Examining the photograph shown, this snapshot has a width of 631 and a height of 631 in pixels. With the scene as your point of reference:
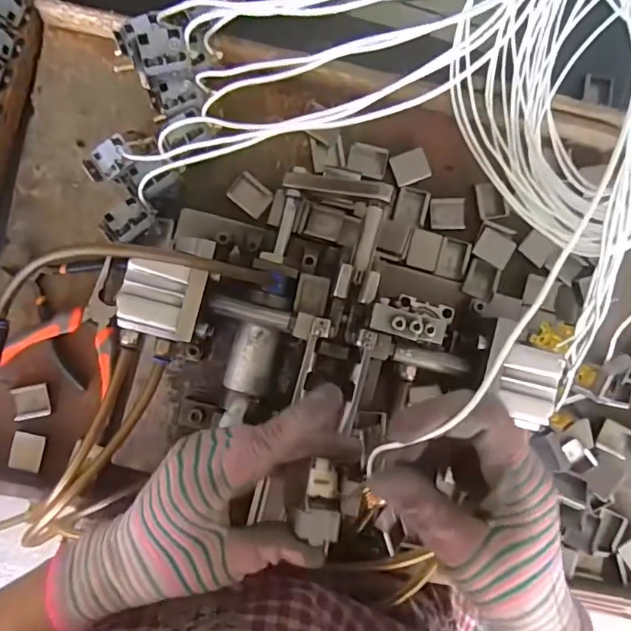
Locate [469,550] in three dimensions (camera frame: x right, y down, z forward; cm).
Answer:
(7.3, 11.2, 25.3)

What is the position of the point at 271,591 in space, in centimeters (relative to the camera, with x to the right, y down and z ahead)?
(-2.7, 16.9, 32.6)

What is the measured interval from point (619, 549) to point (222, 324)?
0.395m

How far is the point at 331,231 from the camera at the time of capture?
0.457m

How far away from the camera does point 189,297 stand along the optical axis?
367 millimetres

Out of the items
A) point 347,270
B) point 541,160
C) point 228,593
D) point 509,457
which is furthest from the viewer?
point 541,160

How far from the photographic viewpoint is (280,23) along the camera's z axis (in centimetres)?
49.0

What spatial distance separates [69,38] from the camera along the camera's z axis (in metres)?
0.450

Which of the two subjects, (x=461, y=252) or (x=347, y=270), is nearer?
(x=347, y=270)

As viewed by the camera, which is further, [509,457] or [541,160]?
[541,160]

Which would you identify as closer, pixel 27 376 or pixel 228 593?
pixel 228 593

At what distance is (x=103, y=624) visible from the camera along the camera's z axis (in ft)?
1.025

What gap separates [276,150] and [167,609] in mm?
351

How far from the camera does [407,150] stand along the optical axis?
1.541 feet

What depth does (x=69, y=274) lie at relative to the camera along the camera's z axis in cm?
44.7

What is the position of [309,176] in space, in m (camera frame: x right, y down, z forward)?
(-0.004, -0.108, 0.413)

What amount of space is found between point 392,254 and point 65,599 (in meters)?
0.330

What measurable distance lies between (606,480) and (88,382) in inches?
17.69

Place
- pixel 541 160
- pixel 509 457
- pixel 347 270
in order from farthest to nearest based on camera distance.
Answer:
pixel 541 160
pixel 347 270
pixel 509 457

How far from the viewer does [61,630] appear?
28.8 cm

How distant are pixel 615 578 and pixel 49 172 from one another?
0.601 m

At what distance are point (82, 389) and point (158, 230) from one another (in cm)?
14.8

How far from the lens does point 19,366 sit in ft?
1.499
